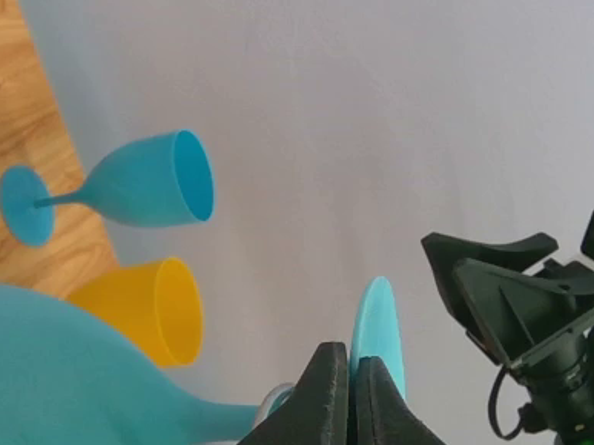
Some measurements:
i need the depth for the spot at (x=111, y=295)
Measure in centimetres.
48.4 centimetres

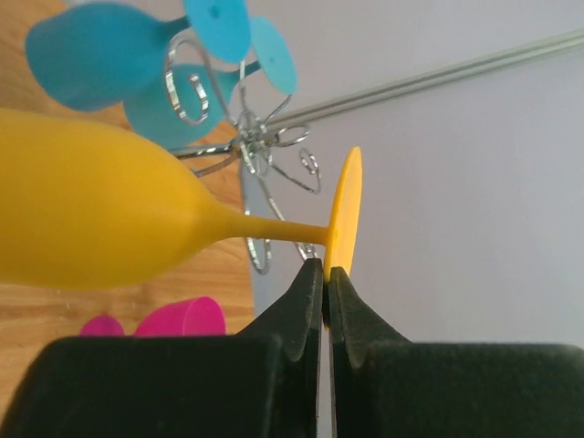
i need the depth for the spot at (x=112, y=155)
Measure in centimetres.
16.6 centimetres

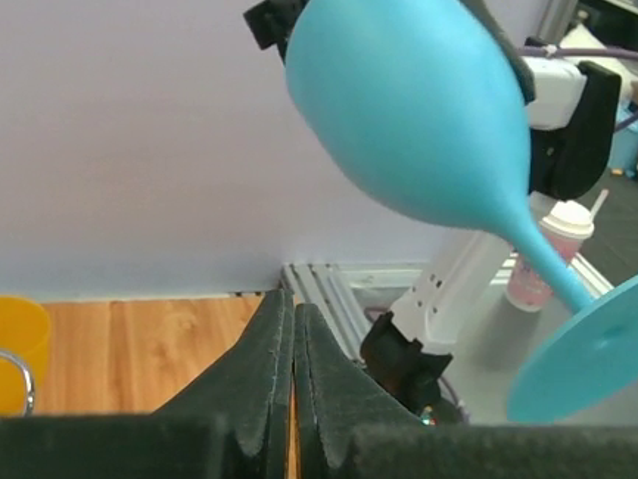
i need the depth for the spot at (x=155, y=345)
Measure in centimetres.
77.7 centimetres

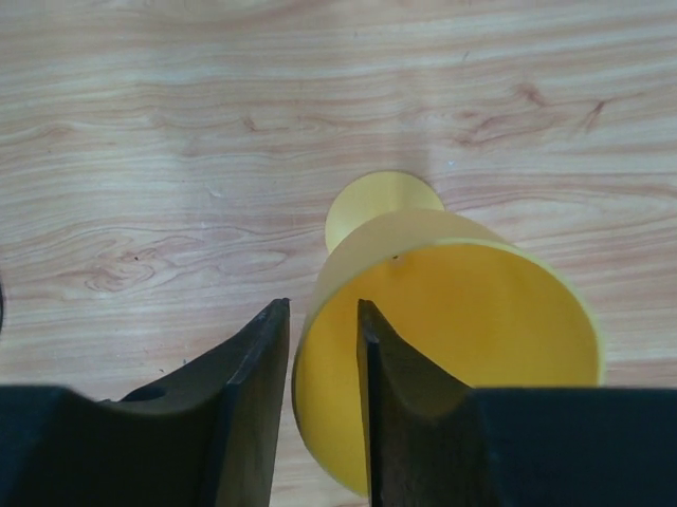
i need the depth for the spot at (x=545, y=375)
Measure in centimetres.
13.2 centimetres

